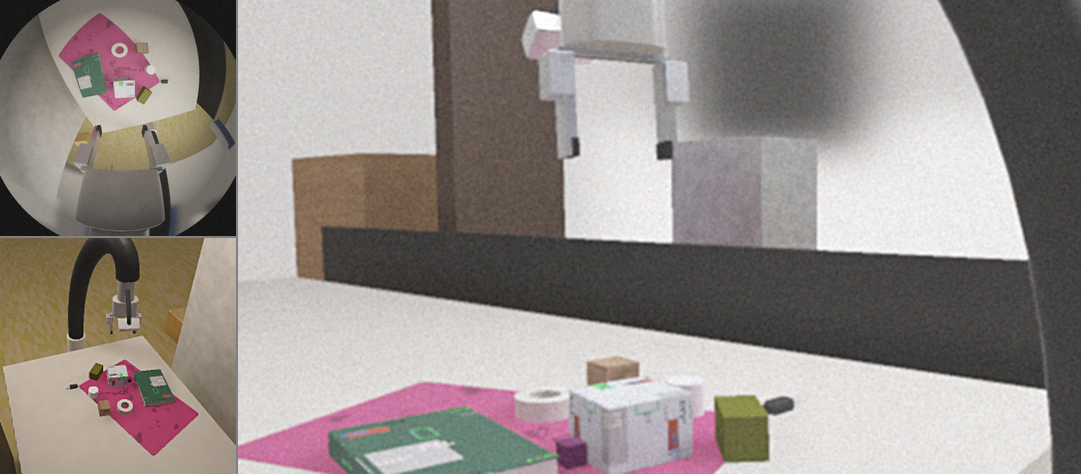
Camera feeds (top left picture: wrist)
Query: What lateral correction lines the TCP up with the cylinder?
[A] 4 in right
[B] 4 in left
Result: [A]
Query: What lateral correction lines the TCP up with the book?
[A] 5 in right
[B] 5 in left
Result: [B]
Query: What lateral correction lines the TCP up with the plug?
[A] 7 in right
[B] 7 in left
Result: [A]
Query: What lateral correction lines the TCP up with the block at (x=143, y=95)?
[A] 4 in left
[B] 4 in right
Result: [B]
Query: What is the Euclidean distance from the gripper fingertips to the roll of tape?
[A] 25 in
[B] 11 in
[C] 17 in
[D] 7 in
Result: [B]
